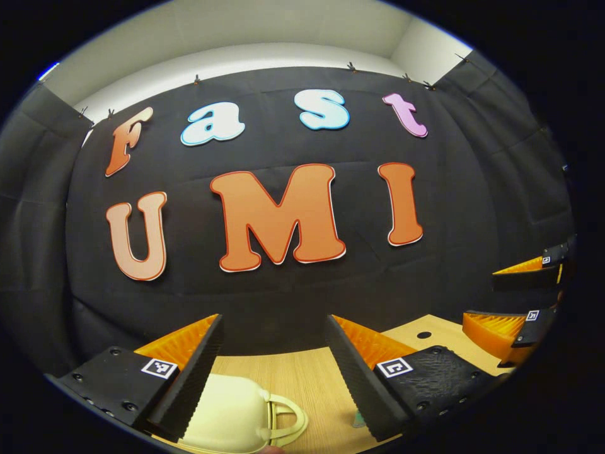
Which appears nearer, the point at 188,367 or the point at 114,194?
the point at 188,367

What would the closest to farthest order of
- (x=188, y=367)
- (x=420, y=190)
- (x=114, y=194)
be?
(x=188, y=367), (x=114, y=194), (x=420, y=190)

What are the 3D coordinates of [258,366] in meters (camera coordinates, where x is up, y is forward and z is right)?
(-0.535, 0.515, -0.128)

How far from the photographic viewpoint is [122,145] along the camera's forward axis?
0.498 metres

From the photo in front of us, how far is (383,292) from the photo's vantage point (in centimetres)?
65.8

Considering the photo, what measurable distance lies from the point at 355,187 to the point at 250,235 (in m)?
0.381

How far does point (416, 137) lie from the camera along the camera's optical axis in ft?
2.373

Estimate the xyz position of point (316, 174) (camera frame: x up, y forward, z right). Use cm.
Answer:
(18.7, 62.1, 4.8)

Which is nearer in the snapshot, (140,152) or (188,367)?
(188,367)

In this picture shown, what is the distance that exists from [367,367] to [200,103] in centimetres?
89.9

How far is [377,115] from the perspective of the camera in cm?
70.3

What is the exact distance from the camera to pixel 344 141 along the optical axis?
25.67 inches

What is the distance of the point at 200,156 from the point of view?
558 millimetres

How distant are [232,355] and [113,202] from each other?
785 mm

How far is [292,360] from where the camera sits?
0.547 meters

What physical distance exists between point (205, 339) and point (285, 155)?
0.624 metres

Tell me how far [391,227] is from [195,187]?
669 mm

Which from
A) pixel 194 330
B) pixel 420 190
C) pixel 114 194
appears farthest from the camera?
pixel 420 190

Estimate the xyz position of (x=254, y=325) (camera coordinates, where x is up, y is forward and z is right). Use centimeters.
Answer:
(-36.4, 56.8, -14.7)

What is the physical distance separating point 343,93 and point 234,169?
0.617 metres

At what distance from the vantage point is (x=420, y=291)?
669 millimetres

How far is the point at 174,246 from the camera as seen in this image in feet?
1.728

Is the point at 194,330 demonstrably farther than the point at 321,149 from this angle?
No
